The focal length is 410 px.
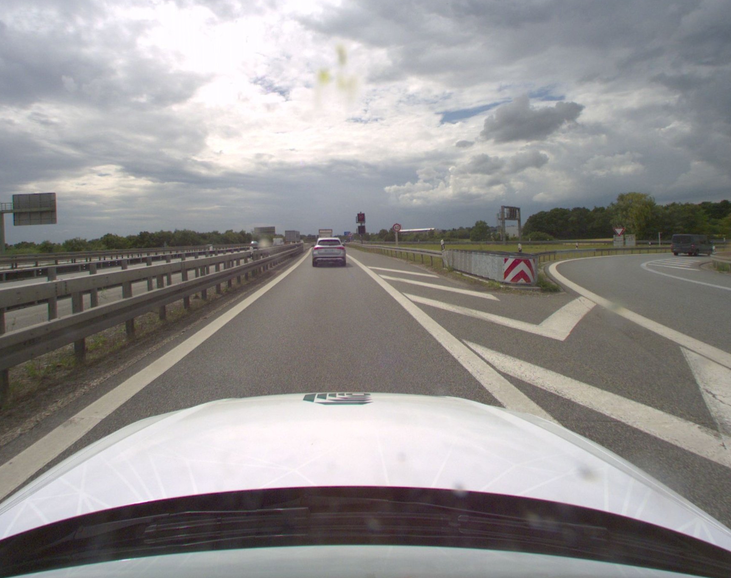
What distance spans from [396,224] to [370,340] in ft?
105

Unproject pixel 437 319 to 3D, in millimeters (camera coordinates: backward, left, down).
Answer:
(-7938, -1314, 528)

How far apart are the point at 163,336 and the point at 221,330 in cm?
96

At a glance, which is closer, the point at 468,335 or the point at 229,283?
the point at 468,335

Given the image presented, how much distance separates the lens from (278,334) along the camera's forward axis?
6788mm

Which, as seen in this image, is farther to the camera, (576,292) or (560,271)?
(560,271)

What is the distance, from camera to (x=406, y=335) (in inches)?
261

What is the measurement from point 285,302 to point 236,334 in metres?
3.54

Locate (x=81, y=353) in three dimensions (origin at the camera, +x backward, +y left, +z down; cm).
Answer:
(-541, 385, 87)

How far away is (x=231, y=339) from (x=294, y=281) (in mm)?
8891

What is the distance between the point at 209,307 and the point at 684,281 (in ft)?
56.0

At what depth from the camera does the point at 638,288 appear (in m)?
13.8

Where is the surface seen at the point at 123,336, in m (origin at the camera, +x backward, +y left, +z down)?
(-6.64, 4.02, 0.78)

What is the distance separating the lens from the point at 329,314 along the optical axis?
28.0 feet

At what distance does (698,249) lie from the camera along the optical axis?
46415 millimetres

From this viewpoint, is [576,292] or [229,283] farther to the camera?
[229,283]

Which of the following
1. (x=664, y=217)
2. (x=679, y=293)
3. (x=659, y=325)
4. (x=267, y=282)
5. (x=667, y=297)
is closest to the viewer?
(x=659, y=325)

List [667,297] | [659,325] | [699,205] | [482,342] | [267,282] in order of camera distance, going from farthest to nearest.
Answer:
[699,205], [267,282], [667,297], [659,325], [482,342]

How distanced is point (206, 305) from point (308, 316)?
10.5ft

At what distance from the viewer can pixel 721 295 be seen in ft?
40.7

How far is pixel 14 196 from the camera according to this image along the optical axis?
51289 millimetres

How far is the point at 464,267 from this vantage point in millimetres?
16688

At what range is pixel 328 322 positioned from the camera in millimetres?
7589
